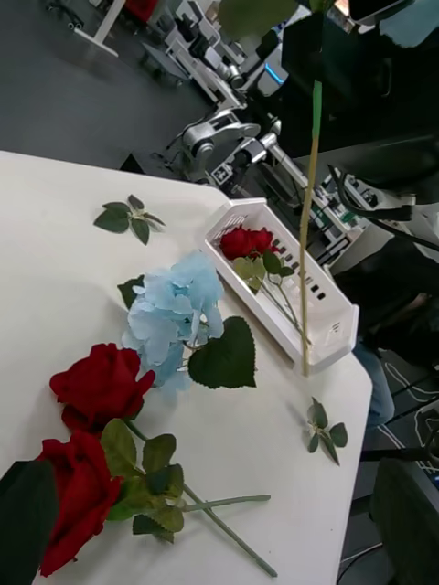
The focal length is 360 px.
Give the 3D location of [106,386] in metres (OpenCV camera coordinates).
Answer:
(-0.095, 0.081, 0.308)

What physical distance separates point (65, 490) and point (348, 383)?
764 mm

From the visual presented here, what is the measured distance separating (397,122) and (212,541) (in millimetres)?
398

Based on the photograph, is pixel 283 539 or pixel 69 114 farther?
pixel 69 114

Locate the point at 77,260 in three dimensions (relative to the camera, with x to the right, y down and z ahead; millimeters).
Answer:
(-187, -44, 479)

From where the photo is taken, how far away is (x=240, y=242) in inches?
30.20

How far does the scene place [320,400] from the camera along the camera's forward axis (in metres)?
0.710

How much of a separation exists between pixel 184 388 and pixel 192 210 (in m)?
0.515

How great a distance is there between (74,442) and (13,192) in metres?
0.364

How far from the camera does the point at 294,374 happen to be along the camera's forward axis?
701mm

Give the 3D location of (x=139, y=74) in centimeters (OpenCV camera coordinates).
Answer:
(-97.9, -274.5, 446.1)

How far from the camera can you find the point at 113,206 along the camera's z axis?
24.08 inches

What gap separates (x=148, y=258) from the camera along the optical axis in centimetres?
60.0

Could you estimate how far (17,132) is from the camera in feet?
6.544

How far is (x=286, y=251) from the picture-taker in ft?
2.956

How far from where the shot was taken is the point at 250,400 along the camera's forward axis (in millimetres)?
549

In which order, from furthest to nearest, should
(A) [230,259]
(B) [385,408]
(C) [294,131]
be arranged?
1. (B) [385,408]
2. (A) [230,259]
3. (C) [294,131]

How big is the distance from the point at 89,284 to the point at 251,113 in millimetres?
1986

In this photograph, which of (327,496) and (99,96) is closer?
(327,496)

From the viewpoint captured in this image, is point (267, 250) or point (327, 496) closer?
point (327, 496)

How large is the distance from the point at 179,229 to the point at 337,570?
0.613m

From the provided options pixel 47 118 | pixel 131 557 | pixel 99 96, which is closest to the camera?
pixel 131 557

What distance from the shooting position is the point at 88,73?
3287mm
